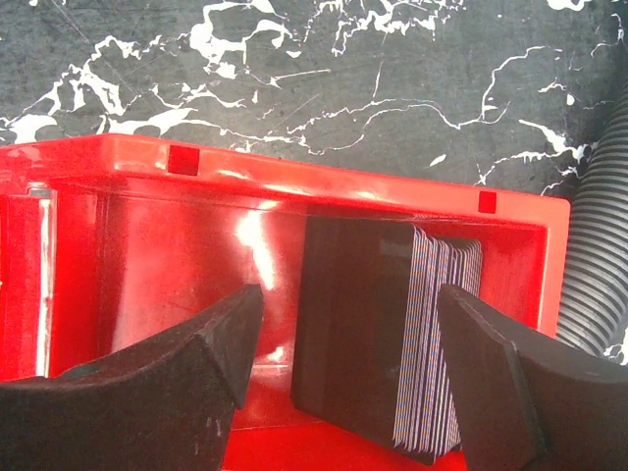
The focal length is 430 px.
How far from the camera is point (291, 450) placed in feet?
0.566

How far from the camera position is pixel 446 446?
6.23 inches

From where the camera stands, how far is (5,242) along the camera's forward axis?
0.132m

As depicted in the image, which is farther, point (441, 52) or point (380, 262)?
point (441, 52)

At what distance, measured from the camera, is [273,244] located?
0.190 m

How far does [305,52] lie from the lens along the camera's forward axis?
0.628 ft

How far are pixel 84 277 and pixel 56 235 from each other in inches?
1.11

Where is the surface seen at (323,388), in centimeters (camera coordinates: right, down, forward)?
(0.4, 6.5, 18.1)

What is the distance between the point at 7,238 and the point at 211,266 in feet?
0.231

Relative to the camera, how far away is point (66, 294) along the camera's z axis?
0.142m

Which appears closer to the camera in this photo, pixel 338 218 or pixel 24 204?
pixel 24 204

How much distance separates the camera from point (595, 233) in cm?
19.7

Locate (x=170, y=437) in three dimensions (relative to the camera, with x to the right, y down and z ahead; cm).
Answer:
(-2.6, 3.6, 7.8)

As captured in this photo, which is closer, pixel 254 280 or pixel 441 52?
pixel 254 280

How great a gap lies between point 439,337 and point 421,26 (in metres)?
0.149

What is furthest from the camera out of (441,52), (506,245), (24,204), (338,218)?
(441,52)

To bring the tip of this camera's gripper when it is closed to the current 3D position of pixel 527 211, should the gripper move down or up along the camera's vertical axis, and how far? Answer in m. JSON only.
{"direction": "up", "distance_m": 0.029}

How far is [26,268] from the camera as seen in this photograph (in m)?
0.133

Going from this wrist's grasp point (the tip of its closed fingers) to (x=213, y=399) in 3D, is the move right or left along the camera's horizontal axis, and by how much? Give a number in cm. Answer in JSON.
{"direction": "left", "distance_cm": 3.5}

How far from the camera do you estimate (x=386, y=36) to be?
201 millimetres

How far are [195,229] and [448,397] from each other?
0.122 metres

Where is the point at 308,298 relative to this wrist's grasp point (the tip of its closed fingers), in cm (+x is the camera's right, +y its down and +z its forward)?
(-1.4, 0.8, 4.2)

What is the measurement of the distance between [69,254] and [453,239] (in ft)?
0.442

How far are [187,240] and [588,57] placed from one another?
0.242 m

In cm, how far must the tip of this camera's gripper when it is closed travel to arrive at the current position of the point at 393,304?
2.2

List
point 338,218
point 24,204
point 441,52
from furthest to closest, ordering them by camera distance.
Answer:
point 441,52, point 338,218, point 24,204

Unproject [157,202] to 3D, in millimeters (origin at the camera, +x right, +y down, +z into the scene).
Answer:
(-62, -13, 178)
